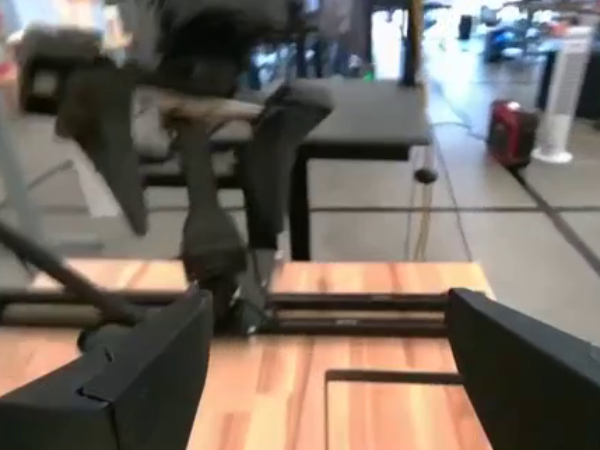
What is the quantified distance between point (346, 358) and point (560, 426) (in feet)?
1.791

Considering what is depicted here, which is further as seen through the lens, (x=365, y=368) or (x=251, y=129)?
(x=365, y=368)

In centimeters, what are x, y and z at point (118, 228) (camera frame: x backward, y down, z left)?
(-278.1, 2.2, 113.1)

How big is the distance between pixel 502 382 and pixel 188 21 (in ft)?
0.778

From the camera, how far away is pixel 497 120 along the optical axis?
3.476 m

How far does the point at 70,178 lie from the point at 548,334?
401.5 centimetres

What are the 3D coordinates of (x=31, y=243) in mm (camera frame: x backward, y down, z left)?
(-613, 26, 371)

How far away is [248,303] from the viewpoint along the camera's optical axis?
65.4 cm

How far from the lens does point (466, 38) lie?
508.6cm

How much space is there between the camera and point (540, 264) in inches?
90.61

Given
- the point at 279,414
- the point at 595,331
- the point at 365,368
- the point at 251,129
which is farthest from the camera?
the point at 595,331

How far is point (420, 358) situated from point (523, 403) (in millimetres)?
545

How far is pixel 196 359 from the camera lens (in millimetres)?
91

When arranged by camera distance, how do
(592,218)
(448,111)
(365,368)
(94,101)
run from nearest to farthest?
(94,101)
(365,368)
(592,218)
(448,111)

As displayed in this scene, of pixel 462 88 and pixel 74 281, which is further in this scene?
pixel 462 88

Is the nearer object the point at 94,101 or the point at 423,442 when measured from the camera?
the point at 94,101

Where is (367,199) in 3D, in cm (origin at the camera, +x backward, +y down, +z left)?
(-307.0, -17.4, -45.3)

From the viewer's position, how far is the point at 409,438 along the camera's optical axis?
48.7cm

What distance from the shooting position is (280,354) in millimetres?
607

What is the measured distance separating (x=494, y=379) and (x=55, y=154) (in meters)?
4.362

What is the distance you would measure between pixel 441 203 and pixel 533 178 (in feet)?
2.763

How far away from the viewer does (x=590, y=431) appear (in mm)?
63

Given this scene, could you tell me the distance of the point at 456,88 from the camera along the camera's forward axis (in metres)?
4.982
